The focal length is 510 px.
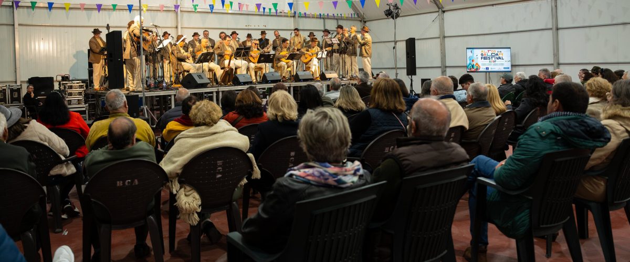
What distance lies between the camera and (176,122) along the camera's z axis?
4145 millimetres

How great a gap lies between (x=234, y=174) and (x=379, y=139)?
42.3 inches

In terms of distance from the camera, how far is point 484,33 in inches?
616

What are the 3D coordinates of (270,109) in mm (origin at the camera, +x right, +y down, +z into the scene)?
(-329, -162, 3816)

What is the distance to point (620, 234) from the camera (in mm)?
3672

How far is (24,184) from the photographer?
105 inches

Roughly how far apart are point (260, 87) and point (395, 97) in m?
9.12

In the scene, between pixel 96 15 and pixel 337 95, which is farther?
pixel 96 15

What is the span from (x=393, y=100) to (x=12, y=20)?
1203cm

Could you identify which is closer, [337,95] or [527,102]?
[527,102]

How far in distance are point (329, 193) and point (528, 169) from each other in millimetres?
1198

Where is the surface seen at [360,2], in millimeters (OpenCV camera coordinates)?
(1498, -4186, 16766)

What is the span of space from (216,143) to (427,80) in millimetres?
4538

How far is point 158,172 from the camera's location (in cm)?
287

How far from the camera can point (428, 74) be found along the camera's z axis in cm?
1758

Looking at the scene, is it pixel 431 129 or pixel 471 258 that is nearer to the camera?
pixel 431 129

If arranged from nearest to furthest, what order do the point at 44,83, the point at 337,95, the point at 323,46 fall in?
the point at 337,95
the point at 44,83
the point at 323,46

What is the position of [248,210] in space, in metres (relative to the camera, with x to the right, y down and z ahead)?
(-0.58, 0.70, 4.51)

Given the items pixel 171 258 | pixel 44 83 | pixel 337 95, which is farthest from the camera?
pixel 44 83

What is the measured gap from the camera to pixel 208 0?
50.6 feet

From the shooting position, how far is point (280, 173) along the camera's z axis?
3.69 metres

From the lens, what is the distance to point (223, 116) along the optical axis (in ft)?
17.1

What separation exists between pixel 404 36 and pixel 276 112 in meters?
15.1
